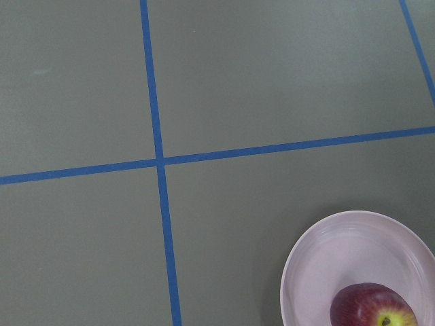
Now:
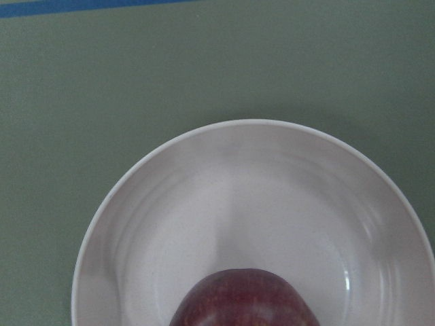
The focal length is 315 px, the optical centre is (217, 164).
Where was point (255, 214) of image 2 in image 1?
[353, 257]
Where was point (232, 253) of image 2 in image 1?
[344, 279]
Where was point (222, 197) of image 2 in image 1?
[335, 249]
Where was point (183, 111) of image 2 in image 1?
[308, 205]
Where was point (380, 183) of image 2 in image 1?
[412, 238]
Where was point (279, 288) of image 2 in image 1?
[384, 288]
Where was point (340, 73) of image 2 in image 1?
[381, 183]
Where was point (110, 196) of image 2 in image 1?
[291, 252]
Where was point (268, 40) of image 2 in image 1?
[345, 168]
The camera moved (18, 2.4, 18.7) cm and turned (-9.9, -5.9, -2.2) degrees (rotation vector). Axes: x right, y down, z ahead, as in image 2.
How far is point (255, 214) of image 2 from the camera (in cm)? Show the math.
In image 1: (353, 257)
Lens distortion: small
Without the rotation = (353, 257) rotated by (9.9, 5.9, 2.2) degrees = (385, 209)
Parallax in x = 385 - 255 = 130 px
Pixels from centre = 385 - 217 = 168 px
Depth = (focal length × move right - pixels from centre × move ahead) / parallax = (315 × 18 - 168 × 18.7) / 130 = (5670 - 3141.6) / 130 = 2528.4 / 130 = 19.4 cm
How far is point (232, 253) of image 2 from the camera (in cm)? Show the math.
In image 1: (344, 279)
Lens distortion: small
Without the rotation = (344, 279) rotated by (9.9, 5.9, 2.2) degrees = (373, 230)
Parallax in x = 373 - 232 = 141 px
Pixels from centre = 373 - 217 = 156 px
Depth = (focal length × move right - pixels from centre × move ahead) / parallax = (315 × 18 - 156 × 18.7) / 141 = (5670 - 2917.2) / 141 = 2752.8 / 141 = 19.5 cm
